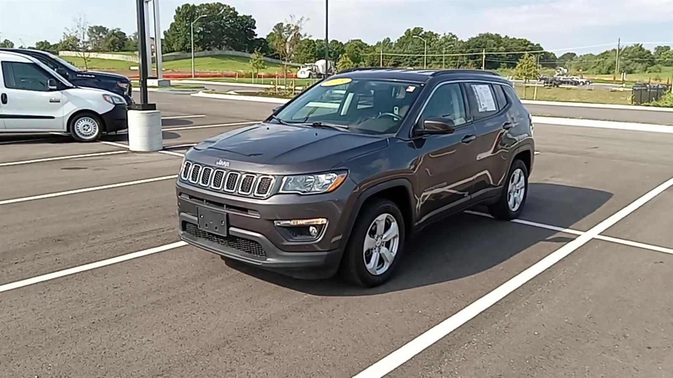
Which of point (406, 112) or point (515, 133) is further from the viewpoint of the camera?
point (515, 133)

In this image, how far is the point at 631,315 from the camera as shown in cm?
447

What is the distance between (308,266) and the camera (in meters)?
4.32

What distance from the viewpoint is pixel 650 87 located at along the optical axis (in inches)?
1394

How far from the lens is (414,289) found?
4.82 meters

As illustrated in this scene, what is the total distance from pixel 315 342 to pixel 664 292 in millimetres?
3131

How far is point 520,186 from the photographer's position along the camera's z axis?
7.31 metres

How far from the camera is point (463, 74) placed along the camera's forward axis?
20.5ft

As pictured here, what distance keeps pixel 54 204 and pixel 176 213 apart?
65.9 inches

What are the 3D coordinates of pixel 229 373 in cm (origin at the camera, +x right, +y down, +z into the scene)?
(-64, 110, 346)

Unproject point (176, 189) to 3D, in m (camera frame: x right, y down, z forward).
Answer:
(-1.34, 0.01, 4.88)

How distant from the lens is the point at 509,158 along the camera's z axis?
679 centimetres

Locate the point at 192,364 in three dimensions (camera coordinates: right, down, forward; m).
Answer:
(-0.88, 1.07, 3.55)

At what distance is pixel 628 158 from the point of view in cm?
1305

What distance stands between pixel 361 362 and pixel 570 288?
7.49ft

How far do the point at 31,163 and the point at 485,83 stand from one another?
804 cm

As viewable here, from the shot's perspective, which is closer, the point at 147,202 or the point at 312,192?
the point at 312,192

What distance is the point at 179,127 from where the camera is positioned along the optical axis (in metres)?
16.5

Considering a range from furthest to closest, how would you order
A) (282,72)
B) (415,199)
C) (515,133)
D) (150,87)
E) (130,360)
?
(282,72), (150,87), (515,133), (415,199), (130,360)

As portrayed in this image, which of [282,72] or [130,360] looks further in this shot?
[282,72]

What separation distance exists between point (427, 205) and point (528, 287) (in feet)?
3.69

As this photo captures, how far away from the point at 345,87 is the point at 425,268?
197 cm

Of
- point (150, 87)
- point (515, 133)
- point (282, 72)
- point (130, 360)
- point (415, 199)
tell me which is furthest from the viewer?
point (282, 72)
